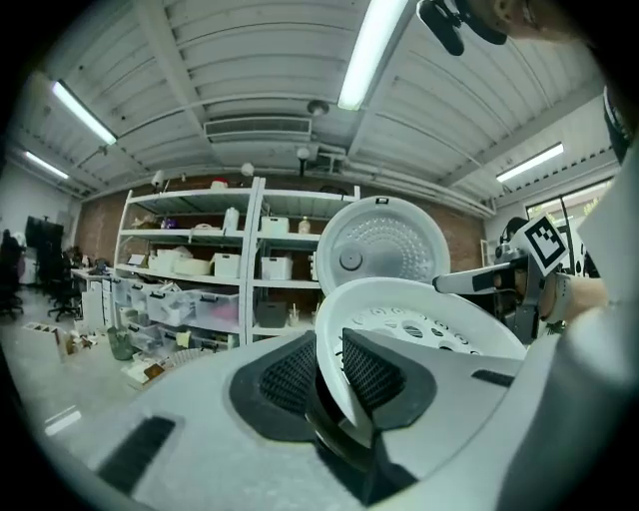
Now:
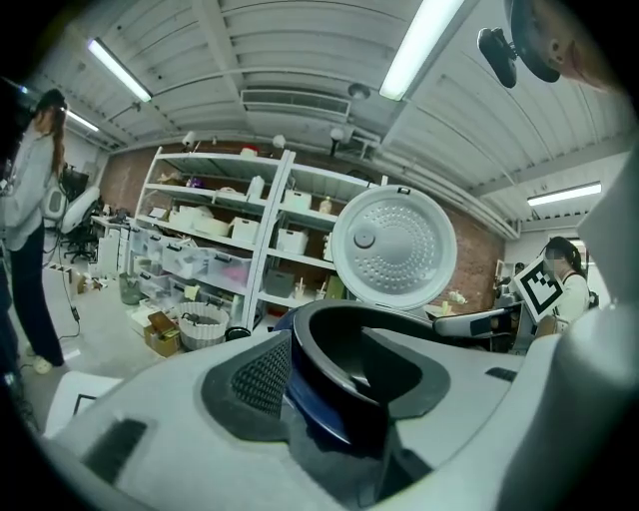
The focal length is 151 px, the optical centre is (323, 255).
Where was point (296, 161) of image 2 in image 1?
[267, 186]
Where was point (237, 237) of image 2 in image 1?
[219, 273]
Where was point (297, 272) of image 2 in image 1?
[288, 299]
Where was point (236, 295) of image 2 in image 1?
[229, 335]
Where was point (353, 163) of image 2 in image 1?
[324, 178]
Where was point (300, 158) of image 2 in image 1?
[270, 183]
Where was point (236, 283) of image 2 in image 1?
[227, 322]
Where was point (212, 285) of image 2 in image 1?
[203, 329]
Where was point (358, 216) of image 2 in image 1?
[341, 235]
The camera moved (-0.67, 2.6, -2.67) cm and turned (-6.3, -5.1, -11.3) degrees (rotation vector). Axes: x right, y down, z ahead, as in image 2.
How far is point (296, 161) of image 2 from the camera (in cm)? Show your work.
In image 1: (267, 186)
Lens distortion: too large to triangulate
Depth ≈ 190.8 cm
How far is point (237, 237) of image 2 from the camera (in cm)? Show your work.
In image 1: (219, 273)
Lens distortion: too large to triangulate
Depth ≈ 130.7 cm
